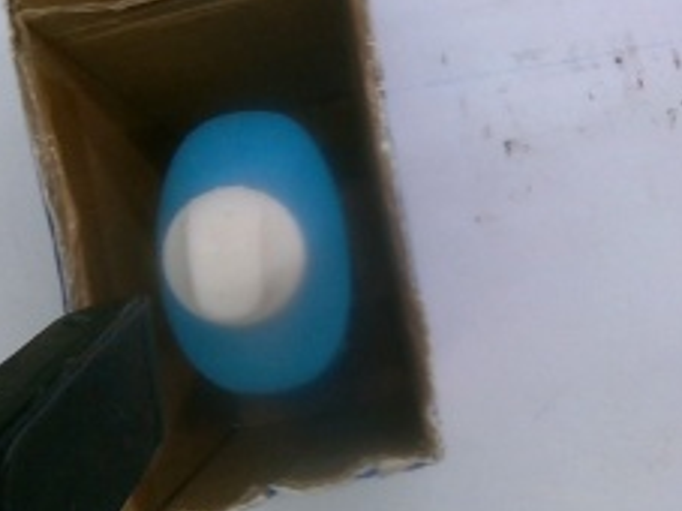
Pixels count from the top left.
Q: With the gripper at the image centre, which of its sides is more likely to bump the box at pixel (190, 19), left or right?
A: left
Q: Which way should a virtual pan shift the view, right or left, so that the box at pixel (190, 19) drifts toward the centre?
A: left
